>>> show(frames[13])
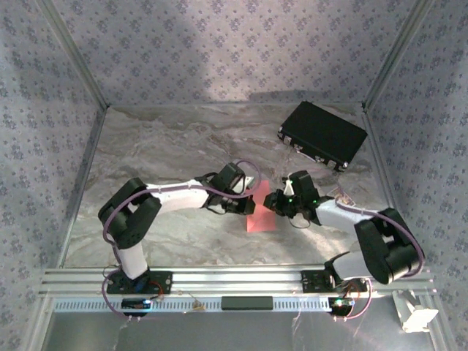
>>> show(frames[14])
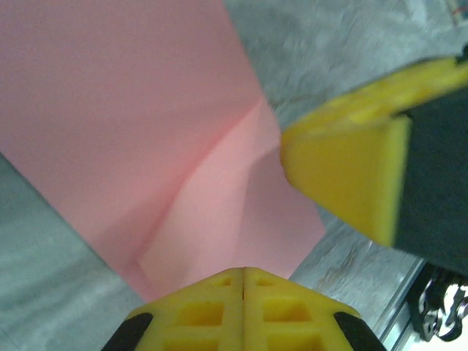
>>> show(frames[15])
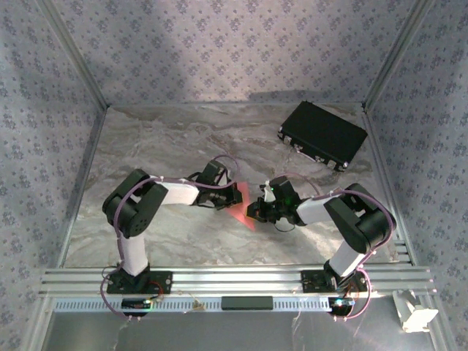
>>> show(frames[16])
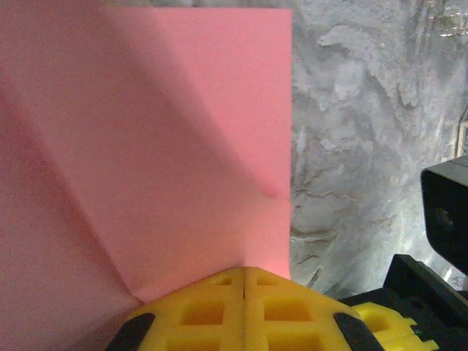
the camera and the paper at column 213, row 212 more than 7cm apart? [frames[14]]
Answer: yep
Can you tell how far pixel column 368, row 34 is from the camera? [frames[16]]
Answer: Roughly 11.6cm.
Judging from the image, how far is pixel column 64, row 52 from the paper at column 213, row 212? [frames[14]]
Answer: Somewhere around 8.2cm.
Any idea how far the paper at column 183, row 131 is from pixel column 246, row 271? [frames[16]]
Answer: My estimate is 4.6cm.
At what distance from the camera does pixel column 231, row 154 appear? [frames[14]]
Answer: About 13.3cm from the camera.
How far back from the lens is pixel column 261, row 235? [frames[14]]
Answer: Around 14.9cm.
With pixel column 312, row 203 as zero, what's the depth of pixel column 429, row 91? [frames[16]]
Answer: I'd say 7.4cm.
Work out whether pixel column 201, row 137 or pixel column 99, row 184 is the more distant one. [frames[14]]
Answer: It would be pixel column 201, row 137.
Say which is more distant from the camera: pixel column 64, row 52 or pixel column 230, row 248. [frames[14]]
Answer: Pixel column 230, row 248 is the more distant one.
